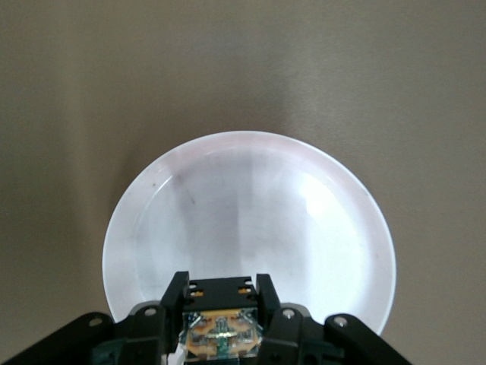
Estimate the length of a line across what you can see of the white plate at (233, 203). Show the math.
Real size ≈ 17.3 cm
Edge pixels: (110, 222), (389, 235)
Apparent size = sqrt((389 - 110)^2 + (235 - 222)^2) = 279 px
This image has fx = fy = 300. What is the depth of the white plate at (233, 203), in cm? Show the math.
Depth = focal length * real size / apparent size = 300 * 17.3 / 279 = 18.6 cm
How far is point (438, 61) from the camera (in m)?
0.18
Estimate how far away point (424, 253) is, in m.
0.20
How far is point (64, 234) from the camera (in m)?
0.21
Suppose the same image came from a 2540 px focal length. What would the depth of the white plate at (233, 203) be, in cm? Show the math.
Depth = focal length * real size / apparent size = 2540 * 17.3 / 279 = 157.5 cm
